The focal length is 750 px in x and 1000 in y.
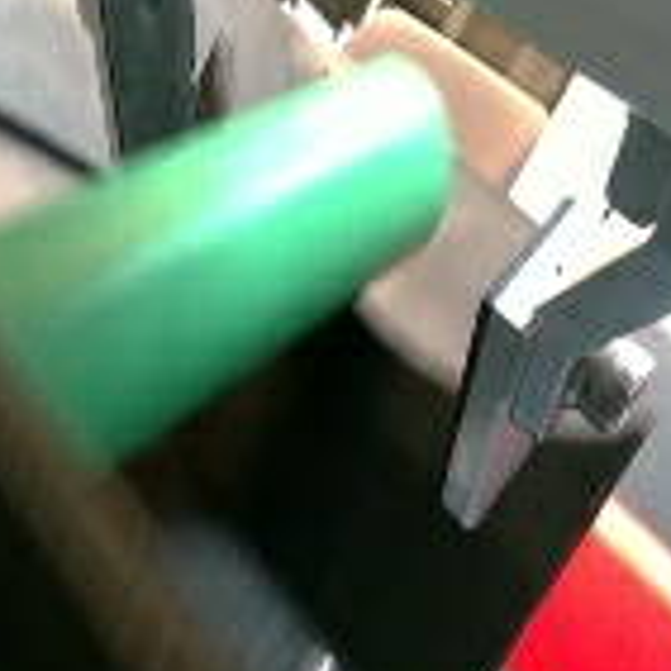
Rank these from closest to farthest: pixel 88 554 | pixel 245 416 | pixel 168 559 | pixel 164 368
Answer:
1. pixel 88 554
2. pixel 164 368
3. pixel 168 559
4. pixel 245 416

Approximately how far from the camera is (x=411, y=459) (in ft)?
0.51

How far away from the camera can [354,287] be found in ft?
0.48

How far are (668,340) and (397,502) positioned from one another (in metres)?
0.46

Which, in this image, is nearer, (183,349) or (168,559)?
(183,349)

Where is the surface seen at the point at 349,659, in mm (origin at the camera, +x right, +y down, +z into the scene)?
(3, 52, 157)

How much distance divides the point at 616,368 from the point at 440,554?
0.155 ft

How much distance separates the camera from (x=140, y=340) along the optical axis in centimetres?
10.6

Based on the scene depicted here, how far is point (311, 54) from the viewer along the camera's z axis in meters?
0.68

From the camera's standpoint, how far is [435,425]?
0.15 meters

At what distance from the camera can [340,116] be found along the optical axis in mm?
141

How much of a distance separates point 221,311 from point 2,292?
1.34 inches

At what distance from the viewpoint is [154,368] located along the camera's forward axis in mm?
108

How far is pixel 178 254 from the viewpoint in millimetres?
111

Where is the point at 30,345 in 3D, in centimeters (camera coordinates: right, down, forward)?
(-4.0, 0.1, 9.4)

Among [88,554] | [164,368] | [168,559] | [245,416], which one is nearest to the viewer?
[88,554]

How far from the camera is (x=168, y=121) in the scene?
0.18m

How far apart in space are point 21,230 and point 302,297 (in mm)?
49

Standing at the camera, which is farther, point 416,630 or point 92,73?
point 92,73

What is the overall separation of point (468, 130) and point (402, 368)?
1152 millimetres

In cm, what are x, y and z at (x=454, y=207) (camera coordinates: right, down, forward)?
(9.4, -7.6, 62.2)

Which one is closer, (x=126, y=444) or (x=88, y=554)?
(x=88, y=554)

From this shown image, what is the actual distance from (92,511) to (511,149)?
4.015ft
